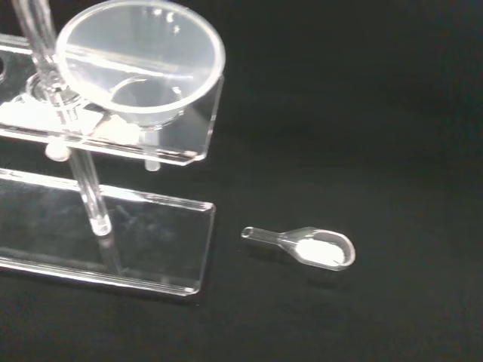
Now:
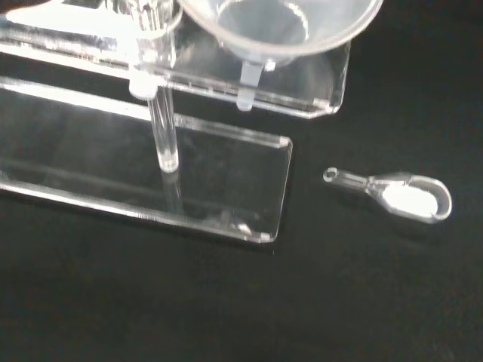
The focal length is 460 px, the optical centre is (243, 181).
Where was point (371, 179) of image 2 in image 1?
[283, 234]
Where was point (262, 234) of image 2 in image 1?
[186, 288]
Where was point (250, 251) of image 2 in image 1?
[177, 305]
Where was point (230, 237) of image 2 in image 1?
[158, 293]
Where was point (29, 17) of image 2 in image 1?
out of view
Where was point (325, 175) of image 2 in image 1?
[243, 233]
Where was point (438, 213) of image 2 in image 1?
[344, 261]
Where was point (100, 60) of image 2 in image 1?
[21, 129]
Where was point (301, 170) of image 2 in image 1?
[223, 229]
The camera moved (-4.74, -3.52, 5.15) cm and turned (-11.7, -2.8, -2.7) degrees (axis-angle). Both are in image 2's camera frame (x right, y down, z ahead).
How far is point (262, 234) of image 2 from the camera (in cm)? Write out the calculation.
Same point in image 1: (186, 288)
Lens distortion: small
With the camera's turn undone = (186, 288) rotated by (11.7, 2.8, 2.7) degrees = (207, 190)
Parallax in x = 207 - 262 = -55 px
Pixels from centre = 207 - 243 = -36 px
Depth = (focal length · move right - pixels from centre · move ahead) / parallax = (460 · (-4.74) - (-36) · 5.15) / (-55) = (-2180.4 - (-185.4)) / (-55) = -1995 / (-55) = 36.3 cm
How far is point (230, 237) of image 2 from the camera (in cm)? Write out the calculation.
Same point in image 1: (158, 293)
Lens distortion: small
With the camera's turn undone = (158, 293) rotated by (11.7, 2.8, 2.7) degrees = (180, 193)
Parallax in x = 180 - 230 = -50 px
Pixels from centre = 180 - 243 = -63 px
Depth = (focal length · move right - pixels from centre · move ahead) / parallax = (460 · (-4.74) - (-63) · 5.15) / (-50) = (-2180.4 - (-324.45)) / (-50) = -1855.95 / (-50) = 37.1 cm
